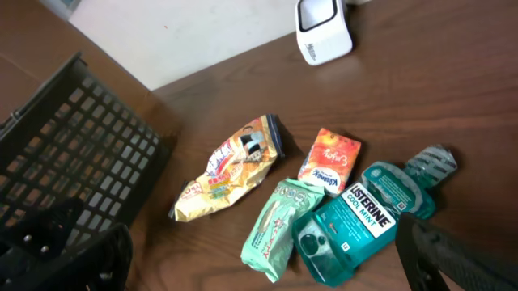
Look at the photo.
1. Say someone nudges the blue Listerine bottle @ column 341, row 234 straight toward the middle of the picture. Would it slide left or right?
left
2. To keep clear of the packet @ column 295, row 197, which way should the gripper head, right or left, from the camera's view?
left
3. If the hand sits mid-frame, which side of it, left or right, has less room to spare because of the blue Listerine bottle @ column 341, row 234?
right
